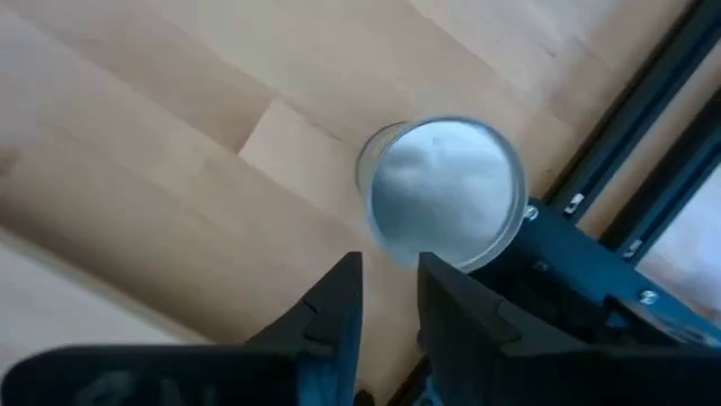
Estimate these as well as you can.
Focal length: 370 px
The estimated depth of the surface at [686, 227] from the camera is 10.2 inches.
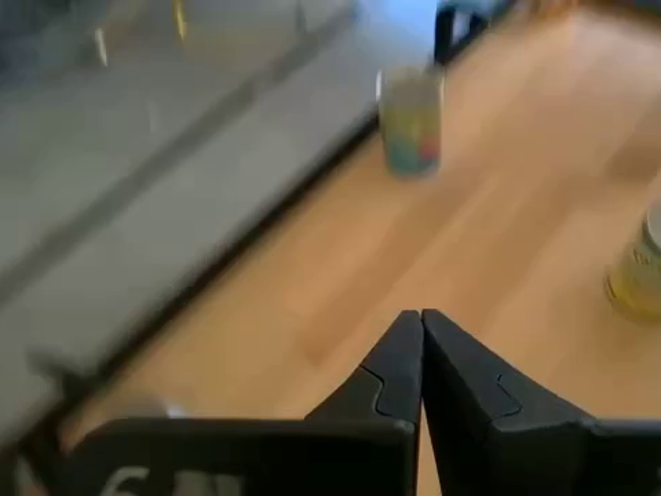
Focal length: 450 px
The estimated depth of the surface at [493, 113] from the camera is 21.1 inches.
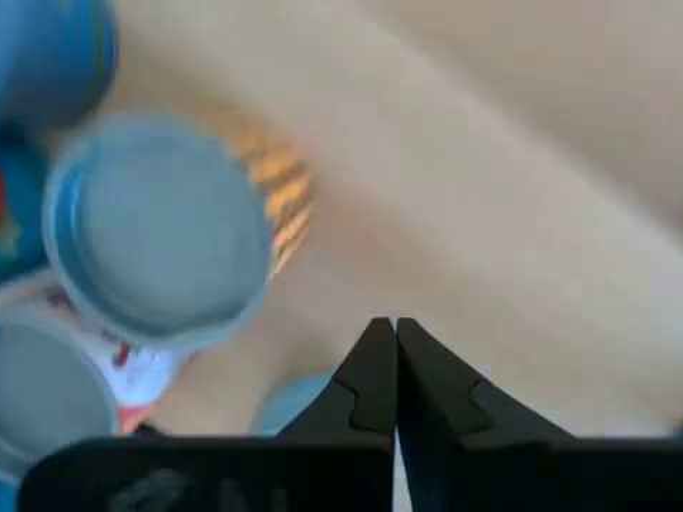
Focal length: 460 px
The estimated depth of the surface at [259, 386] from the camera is 8.1 inches.
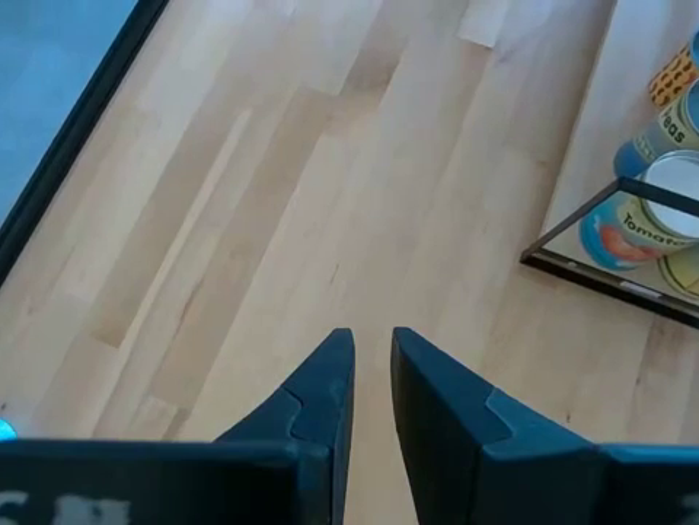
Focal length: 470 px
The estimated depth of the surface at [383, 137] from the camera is 20.4 inches.
